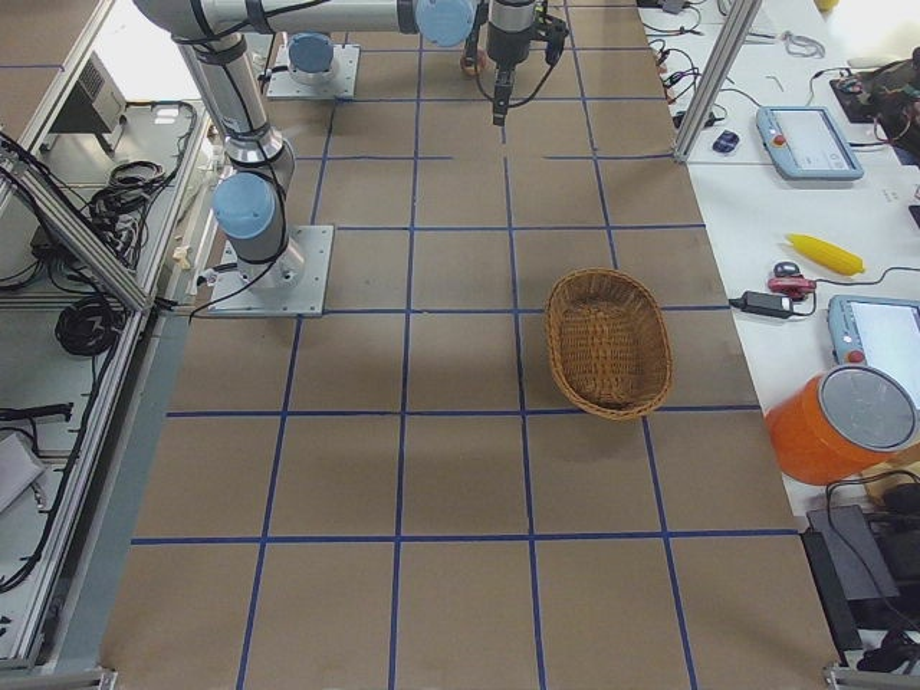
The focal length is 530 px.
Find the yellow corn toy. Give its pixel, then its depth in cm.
(820, 253), 130.8 cm
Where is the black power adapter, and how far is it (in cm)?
(752, 299), 125.8 cm
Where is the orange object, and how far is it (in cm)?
(843, 423), 91.2 cm
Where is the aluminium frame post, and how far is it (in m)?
(736, 33), 1.100 m
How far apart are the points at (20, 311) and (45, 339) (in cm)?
18.7
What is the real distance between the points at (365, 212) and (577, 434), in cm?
74.9
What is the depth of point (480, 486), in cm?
99.3
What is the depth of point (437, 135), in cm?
146.8
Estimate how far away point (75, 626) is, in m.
1.60
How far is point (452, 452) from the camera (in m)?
1.03
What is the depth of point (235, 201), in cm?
102.6
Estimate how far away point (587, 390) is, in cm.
107.0
